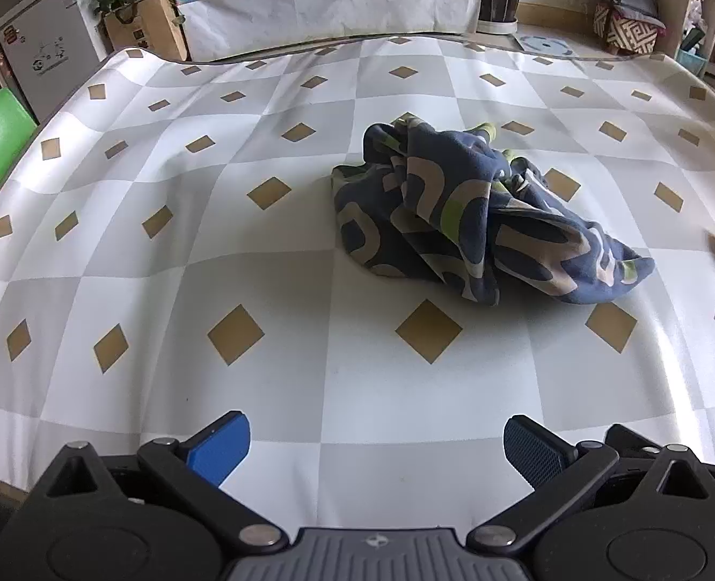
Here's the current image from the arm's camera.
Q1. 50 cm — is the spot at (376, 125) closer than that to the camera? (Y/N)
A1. Y

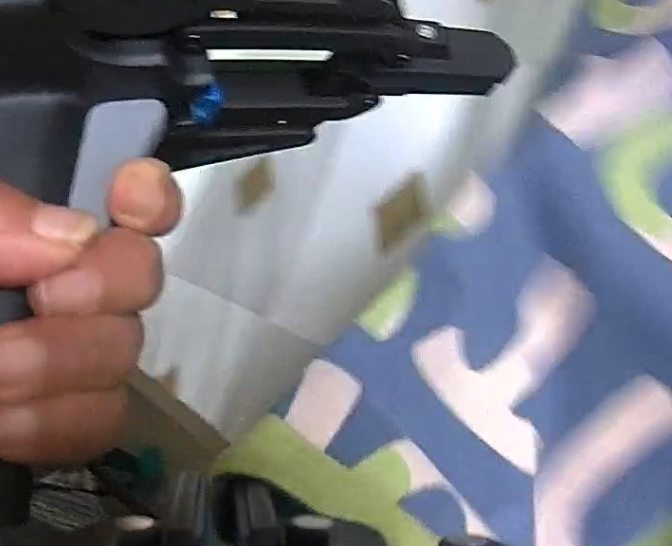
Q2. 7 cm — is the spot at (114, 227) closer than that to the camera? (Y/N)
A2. N

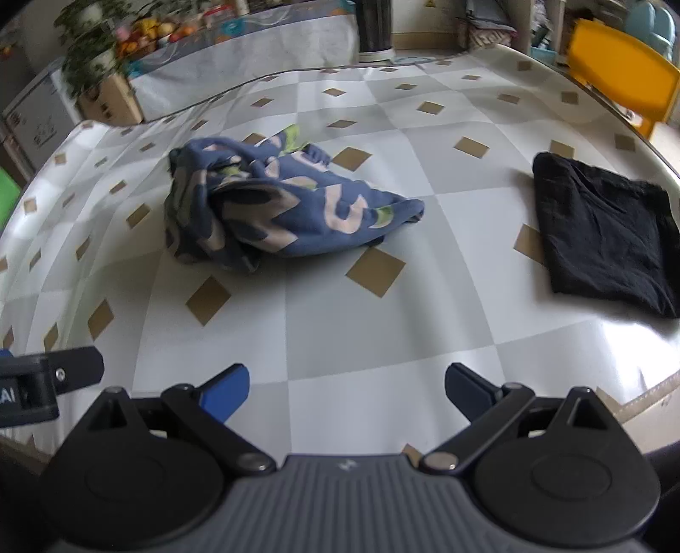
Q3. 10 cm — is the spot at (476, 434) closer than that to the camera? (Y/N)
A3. Y

